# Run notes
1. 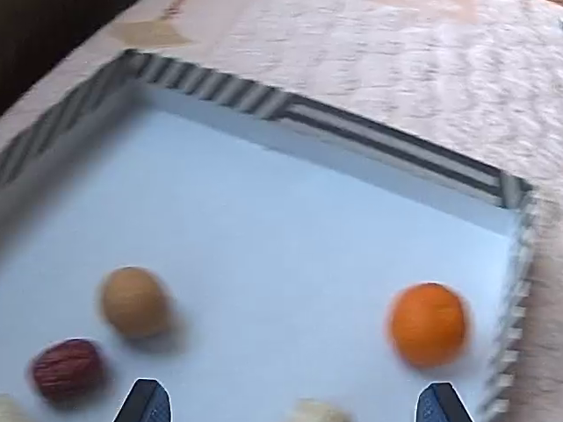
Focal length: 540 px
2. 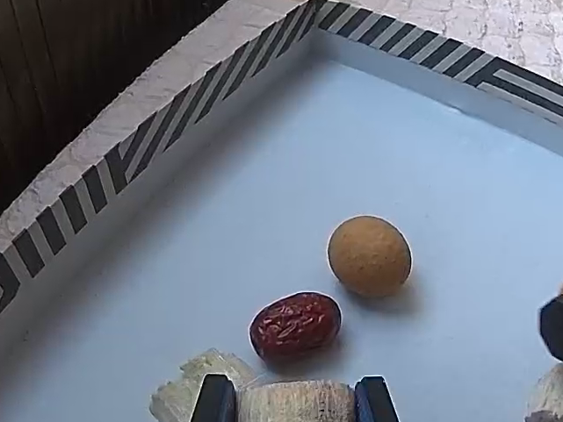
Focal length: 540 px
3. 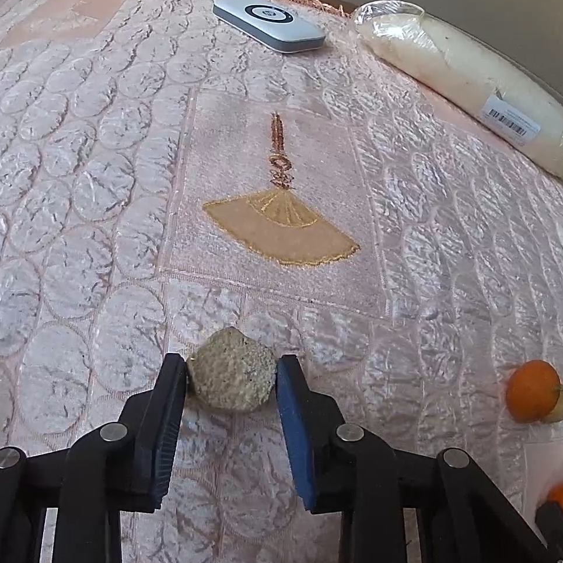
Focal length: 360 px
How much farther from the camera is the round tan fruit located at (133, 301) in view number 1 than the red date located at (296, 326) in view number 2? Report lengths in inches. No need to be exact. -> 1 inch.
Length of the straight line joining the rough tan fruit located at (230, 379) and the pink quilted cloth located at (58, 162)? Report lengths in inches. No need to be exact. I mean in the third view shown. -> Approx. 6 inches.
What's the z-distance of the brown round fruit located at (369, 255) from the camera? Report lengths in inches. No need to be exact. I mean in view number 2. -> Approx. 7 inches.
